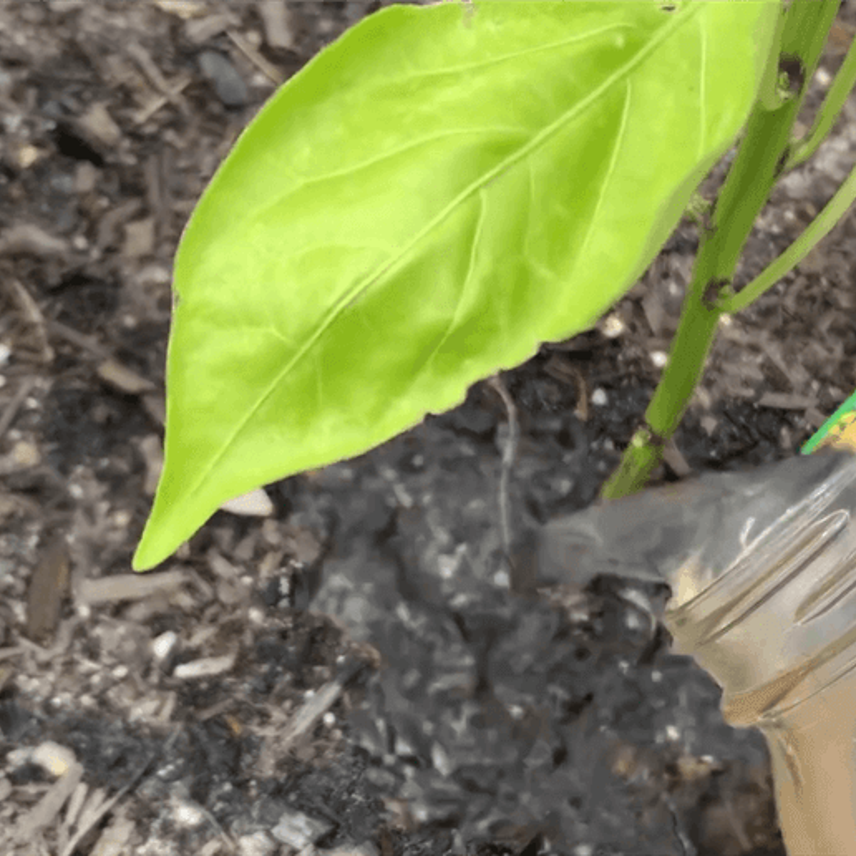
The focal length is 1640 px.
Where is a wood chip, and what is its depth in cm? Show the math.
Position in the image: (130, 586)
Opposite edges: (78, 594), (188, 578)
Size in the image = √((188 - 78)² + (594 - 578)²) = 111 px
Actual size ≈ 3.5 cm
Depth = focal length × actual size / size in the image = 1640 × 3.5 / 111 = 51.7 cm
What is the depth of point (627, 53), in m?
0.306
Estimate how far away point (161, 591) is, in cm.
51.9
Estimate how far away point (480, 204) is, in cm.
30.7
